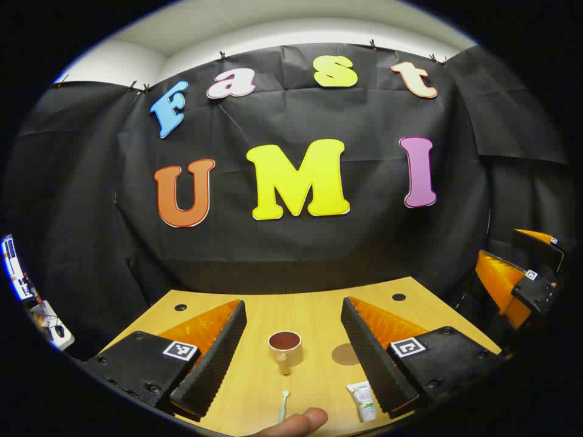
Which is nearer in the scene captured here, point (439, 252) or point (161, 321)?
point (161, 321)

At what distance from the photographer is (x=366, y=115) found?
597 mm

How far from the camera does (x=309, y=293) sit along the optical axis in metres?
0.67

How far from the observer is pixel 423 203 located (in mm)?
589

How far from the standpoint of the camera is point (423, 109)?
54.5 cm

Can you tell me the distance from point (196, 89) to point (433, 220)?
125.8 cm

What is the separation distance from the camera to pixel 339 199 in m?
0.63

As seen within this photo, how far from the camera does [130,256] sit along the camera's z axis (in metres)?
0.64

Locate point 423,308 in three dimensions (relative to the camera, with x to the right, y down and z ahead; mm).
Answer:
(426, 326, 457)

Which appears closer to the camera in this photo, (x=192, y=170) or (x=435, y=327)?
(x=435, y=327)

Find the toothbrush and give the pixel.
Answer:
(282, 410)

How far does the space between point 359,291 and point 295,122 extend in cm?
74.4

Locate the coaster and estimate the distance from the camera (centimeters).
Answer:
[344, 354], 34.5 centimeters

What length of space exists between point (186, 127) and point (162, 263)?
2.210 ft

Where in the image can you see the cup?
(285,348)

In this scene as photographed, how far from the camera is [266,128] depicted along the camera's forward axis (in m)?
0.65

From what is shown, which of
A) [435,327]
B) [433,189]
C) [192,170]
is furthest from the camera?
[192,170]

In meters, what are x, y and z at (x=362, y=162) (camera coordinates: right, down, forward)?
(0.244, -0.221, 0.612)

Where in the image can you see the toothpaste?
[363, 401]

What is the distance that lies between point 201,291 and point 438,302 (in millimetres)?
898

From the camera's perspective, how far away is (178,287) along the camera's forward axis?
0.69m
